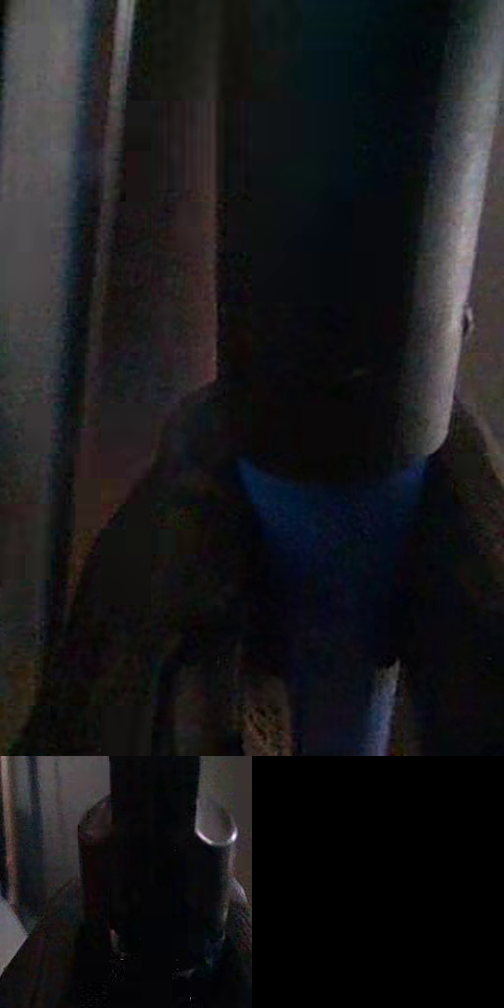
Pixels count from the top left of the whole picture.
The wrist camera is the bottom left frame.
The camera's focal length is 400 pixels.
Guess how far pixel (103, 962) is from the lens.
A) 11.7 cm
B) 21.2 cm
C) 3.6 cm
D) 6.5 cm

D)

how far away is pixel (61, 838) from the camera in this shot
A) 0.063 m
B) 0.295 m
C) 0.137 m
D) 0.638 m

D)

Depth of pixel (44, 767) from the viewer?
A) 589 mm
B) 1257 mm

A)

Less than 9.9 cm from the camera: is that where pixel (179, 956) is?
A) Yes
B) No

A)

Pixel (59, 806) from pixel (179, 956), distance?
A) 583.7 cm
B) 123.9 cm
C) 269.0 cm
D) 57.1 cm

D)

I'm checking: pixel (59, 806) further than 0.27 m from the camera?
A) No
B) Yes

B)

